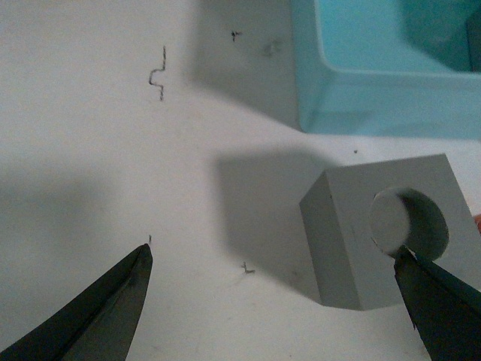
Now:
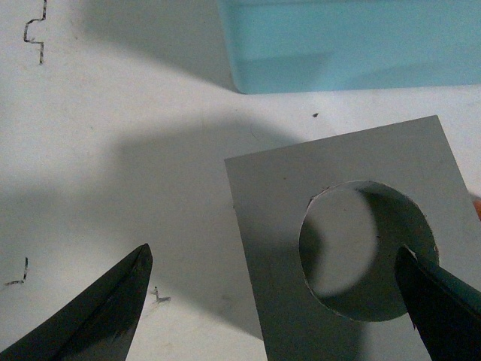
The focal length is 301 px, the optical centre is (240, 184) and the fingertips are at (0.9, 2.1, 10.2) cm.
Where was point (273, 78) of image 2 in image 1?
[331, 124]
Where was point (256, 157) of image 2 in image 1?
[342, 170]
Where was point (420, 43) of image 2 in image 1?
[432, 111]
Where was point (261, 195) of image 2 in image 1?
[346, 191]
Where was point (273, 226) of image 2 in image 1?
[354, 209]
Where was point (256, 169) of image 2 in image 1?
[343, 177]
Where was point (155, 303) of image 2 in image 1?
[244, 274]
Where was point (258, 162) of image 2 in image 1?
[344, 172]
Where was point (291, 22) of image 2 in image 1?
[357, 94]
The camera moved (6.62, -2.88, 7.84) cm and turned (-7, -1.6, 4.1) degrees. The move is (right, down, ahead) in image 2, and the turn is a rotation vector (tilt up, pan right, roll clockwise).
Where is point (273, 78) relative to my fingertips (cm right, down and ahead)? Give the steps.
In image 1: (331, 124)
Lens distortion: small
Without the rotation = (331, 124) rotated by (7, 1.6, -4.1) degrees = (337, 77)
Parallax in x = 337 - 273 = 64 px
Pixels from centre = 337 - 240 = 97 px
Depth = (focal length * move right - pixels from centre * move ahead) / parallax = (301 * 6.62 - 97 * 7.84) / 64 = (1992.62 - 760.48) / 64 = 1232.14 / 64 = 19.3 cm
Right of the camera = (x - centre x) * depth / focal length = (273 - 240) * 19.3 / 301 = 2.1 cm
Down from the camera = (y - centre y) * depth / focal length = (78 - 184) * 19.3 / 301 = -6.8 cm
From the fingertips = (right, down, depth) - fingertips = (2.1, -6.8, 19.3) - (0.9, 2.1, 10.2) = (1.2, -8.9, 9.1) cm
Between the fingers? no
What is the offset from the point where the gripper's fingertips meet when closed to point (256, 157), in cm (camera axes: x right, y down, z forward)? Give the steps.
In image 1: (342, 170)
Lens distortion: small
Without the rotation = (342, 170) rotated by (7, 1.6, -4.1) degrees = (350, 125)
Parallax in x = 350 - 256 = 94 px
Pixels from centre = 350 - 240 = 110 px
Depth = (focal length * move right - pixels from centre * move ahead) / parallax = (301 * 6.62 - 110 * 7.84) / 94 = (1992.62 - 862.4) / 94 = 1130.22 / 94 = 12.0 cm
Right of the camera = (x - centre x) * depth / focal length = (256 - 240) * 12.0 / 301 = 0.6 cm
Down from the camera = (y - centre y) * depth / focal length = (157 - 184) * 12.0 / 301 = -1.1 cm
From the fingertips = (right, down, depth) - fingertips = (0.6, -1.1, 12.0) - (0.9, 2.1, 10.2) = (-0.3, -3.2, 1.8) cm
Between the fingers? no
